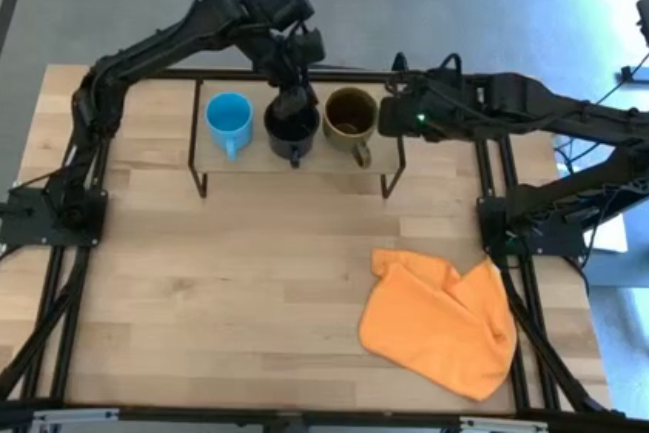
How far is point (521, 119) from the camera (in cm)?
62.6
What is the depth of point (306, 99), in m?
0.77
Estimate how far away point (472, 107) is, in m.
0.66
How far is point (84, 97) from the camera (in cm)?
74.7
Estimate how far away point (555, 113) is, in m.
0.63
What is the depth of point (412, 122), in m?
0.80
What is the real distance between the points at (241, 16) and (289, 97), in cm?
14.7
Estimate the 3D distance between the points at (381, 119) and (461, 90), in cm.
14.4
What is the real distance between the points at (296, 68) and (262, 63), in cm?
5.5
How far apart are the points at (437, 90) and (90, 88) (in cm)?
51.1
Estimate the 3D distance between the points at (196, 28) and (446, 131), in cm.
39.5
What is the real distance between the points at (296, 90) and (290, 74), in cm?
4.6
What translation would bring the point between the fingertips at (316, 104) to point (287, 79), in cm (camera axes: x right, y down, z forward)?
-5.3, -3.2, -7.8
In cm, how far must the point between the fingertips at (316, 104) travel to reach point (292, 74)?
10.0
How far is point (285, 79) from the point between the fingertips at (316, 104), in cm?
10.1
